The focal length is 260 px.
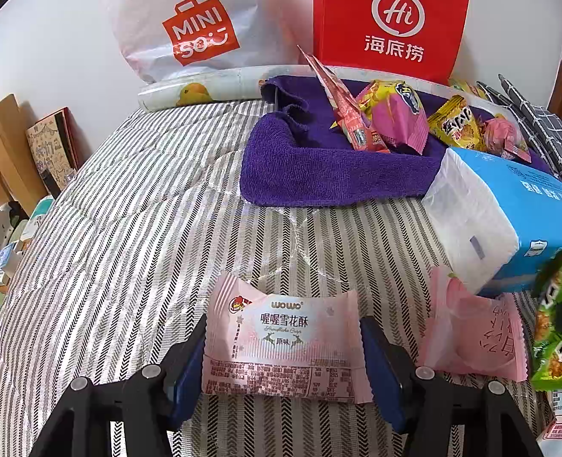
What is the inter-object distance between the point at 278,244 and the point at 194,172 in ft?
0.358

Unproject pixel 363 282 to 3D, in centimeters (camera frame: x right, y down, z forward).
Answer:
(4.5, 2.9, 13.6)

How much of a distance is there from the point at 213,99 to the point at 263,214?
0.791 feet

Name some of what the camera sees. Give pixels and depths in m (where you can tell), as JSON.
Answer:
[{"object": "striped bed cover", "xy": [133, 241], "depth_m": 0.161}, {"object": "purple towel", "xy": [325, 168], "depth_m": 0.160}, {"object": "white Miniso bag", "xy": [189, 27]}, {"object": "pink WOWO snack packet", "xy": [283, 326], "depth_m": 0.103}]

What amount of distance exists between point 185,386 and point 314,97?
12.91 inches

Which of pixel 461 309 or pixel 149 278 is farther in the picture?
pixel 149 278

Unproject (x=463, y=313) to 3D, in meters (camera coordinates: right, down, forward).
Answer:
(0.081, 0.036, 0.091)

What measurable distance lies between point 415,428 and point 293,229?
13.1 centimetres

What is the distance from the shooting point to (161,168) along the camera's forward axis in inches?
8.75

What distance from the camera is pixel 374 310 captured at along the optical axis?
0.124 m

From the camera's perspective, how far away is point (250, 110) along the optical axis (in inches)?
12.14

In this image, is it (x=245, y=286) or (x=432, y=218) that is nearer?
(x=245, y=286)

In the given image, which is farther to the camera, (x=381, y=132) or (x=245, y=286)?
(x=381, y=132)

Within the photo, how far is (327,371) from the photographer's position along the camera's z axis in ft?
0.308

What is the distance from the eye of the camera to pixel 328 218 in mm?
172

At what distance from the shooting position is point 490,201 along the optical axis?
0.346 feet

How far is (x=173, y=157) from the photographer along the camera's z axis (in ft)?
0.773

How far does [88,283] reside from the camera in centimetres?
13.6
